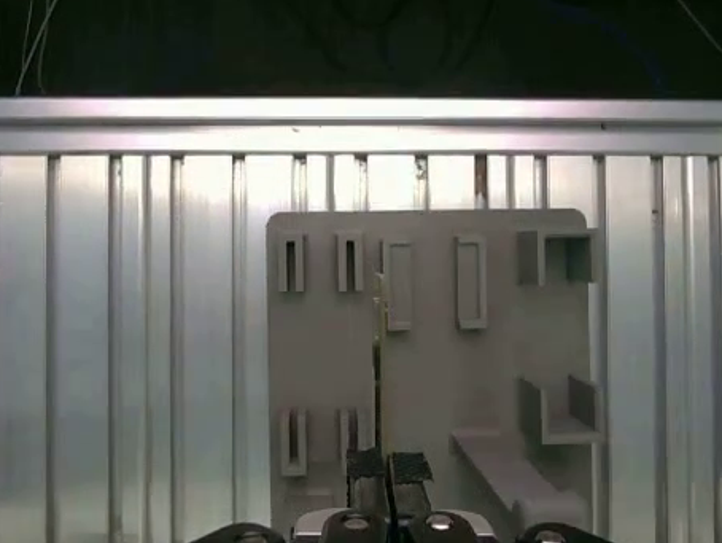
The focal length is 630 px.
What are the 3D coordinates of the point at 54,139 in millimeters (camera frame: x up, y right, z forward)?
(85, -198, 397)

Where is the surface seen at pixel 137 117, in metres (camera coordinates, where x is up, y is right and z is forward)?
(0.100, -0.145, 0.400)

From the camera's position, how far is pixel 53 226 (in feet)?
1.316

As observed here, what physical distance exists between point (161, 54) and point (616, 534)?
113.0 centimetres

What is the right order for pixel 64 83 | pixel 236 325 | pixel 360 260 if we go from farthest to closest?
1. pixel 64 83
2. pixel 236 325
3. pixel 360 260

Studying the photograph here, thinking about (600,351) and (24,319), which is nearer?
(24,319)

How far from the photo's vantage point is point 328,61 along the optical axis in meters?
1.227

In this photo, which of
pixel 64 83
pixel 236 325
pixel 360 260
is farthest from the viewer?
pixel 64 83

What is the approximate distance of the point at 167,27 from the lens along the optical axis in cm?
120.4

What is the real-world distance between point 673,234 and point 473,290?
14.7cm

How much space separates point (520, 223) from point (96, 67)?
1.069m

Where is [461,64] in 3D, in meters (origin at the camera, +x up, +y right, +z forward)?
(0.414, 0.202, 1.246)

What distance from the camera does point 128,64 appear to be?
3.941ft

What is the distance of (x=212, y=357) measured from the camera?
0.407 m

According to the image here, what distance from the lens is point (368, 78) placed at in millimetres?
1234

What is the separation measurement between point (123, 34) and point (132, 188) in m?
0.952

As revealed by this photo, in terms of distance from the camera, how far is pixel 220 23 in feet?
3.969

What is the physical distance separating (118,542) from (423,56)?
1.065 metres

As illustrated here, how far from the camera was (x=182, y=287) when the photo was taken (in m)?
0.406

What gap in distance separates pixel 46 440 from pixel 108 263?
0.120 meters

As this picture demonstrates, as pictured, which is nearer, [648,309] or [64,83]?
[648,309]

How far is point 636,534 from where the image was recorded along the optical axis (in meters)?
0.428

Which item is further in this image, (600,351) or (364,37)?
(364,37)
